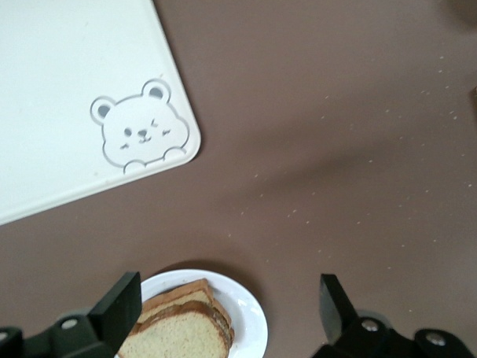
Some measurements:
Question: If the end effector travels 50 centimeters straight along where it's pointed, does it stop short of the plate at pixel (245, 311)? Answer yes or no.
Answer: No.

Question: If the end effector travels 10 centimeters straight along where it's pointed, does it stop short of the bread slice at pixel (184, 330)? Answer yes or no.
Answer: Yes.

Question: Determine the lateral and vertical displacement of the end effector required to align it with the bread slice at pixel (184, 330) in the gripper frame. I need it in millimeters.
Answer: In gripper coordinates, pointing the fingers straight at the bread slice at pixel (184, 330) calls for a shift of 78 millimeters to the left and 179 millimeters down.

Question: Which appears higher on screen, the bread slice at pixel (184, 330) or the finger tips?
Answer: In the photo, the finger tips appear higher than the bread slice at pixel (184, 330).

